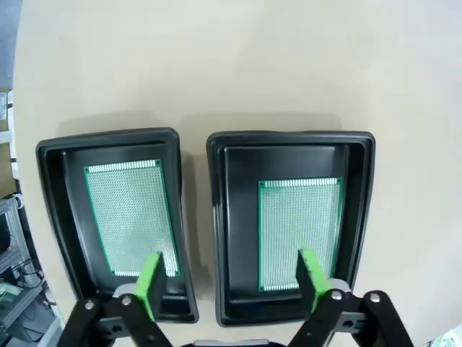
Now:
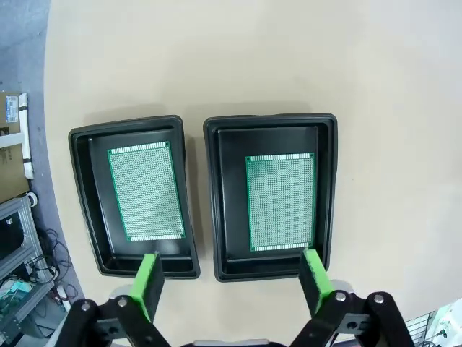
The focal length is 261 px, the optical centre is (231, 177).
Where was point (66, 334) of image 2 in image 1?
on the gripper
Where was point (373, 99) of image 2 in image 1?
[409, 113]
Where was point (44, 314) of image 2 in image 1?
[33, 317]
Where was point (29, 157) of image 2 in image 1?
[16, 158]
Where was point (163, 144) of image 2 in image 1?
[153, 163]
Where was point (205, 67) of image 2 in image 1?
[210, 64]
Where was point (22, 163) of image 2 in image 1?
[9, 162]
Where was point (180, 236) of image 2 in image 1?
[173, 274]
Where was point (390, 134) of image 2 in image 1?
[423, 154]
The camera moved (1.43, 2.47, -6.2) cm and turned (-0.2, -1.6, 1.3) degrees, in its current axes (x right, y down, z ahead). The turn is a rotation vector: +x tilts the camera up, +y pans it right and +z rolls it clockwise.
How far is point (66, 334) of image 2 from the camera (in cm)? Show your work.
Same point in image 1: it moves with the camera, so can't triangulate
Depth ~ 7.2 cm
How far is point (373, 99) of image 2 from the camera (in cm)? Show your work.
Same point in image 1: (409, 113)
Lens distortion: too large to triangulate
Depth ~ 27.6 cm
